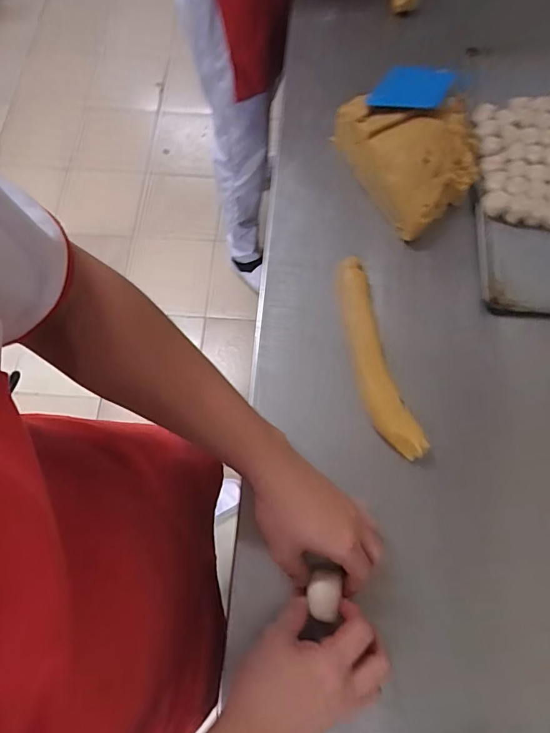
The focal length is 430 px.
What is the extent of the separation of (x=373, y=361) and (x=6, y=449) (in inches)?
15.19

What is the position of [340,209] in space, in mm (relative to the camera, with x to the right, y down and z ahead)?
(86, -207, 562)

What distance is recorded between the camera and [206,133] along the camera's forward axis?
170.6cm

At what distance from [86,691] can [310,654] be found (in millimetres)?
183

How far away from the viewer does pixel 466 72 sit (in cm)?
69.6

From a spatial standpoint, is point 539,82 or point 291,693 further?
point 539,82

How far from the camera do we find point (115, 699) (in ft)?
0.90

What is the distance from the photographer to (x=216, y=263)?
5.090 ft

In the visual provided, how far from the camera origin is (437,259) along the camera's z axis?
22.13 inches

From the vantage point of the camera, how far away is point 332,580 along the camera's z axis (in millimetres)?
404

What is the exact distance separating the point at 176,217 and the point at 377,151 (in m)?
1.25

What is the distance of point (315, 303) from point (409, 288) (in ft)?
0.46

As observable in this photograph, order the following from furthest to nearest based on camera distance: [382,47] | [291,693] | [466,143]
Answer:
[382,47]
[466,143]
[291,693]

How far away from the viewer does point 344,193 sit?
0.56 metres

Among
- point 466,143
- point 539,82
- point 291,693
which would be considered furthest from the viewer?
point 539,82

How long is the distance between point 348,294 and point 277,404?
158mm

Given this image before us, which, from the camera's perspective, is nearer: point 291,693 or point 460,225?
point 291,693

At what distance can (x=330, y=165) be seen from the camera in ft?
1.96

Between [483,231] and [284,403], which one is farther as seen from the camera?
[483,231]

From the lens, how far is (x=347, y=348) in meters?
0.51

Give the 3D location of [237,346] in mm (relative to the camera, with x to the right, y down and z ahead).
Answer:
(-118, -65, 1359)

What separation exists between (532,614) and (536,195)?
51.1cm

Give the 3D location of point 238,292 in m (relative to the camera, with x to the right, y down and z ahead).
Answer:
(-0.127, -0.257, 1.479)
